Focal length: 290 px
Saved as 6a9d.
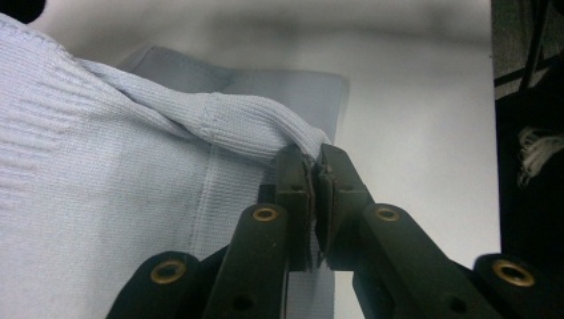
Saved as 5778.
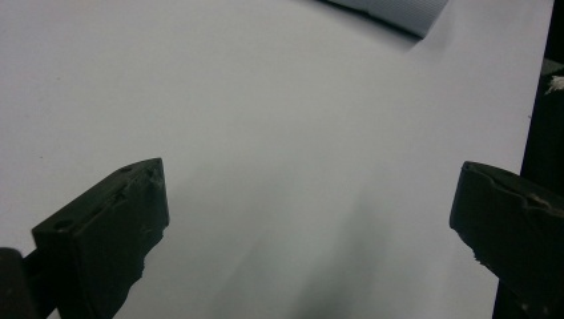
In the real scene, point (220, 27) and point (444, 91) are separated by 18.4cm, point to point.
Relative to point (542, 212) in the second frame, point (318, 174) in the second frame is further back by 10.2cm.
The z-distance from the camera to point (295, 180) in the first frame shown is 8.8cm.
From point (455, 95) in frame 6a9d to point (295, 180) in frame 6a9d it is 14.9cm.
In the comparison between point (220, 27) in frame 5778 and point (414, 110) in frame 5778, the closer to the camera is point (414, 110) in frame 5778.
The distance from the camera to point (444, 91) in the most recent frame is 21.5cm.
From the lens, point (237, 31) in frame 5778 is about 23.6cm away.
